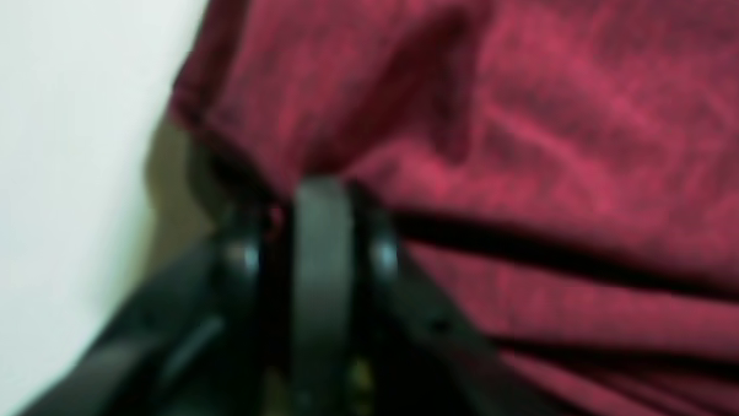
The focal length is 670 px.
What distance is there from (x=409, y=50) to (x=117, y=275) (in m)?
0.066

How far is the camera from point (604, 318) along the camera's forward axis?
0.124 meters

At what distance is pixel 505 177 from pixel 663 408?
2.01 inches

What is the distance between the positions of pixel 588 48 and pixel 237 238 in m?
0.083

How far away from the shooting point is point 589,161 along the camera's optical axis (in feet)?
0.436

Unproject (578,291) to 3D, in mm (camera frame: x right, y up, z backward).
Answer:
(37, -15, -126)

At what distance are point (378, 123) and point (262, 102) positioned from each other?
0.88 inches

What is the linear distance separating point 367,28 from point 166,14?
0.125 ft

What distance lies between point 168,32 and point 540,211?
0.249 ft

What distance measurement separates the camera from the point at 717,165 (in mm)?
138

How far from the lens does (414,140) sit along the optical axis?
0.415ft

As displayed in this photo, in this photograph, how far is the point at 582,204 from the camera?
0.128m

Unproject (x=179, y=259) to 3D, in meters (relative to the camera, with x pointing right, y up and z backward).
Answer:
(-0.028, -0.008, -0.096)

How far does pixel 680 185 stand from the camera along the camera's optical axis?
13.4cm

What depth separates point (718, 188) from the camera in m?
0.136

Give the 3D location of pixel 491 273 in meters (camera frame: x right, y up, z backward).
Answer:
(0.022, -0.012, -0.124)

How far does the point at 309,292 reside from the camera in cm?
9.8

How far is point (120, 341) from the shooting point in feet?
0.253
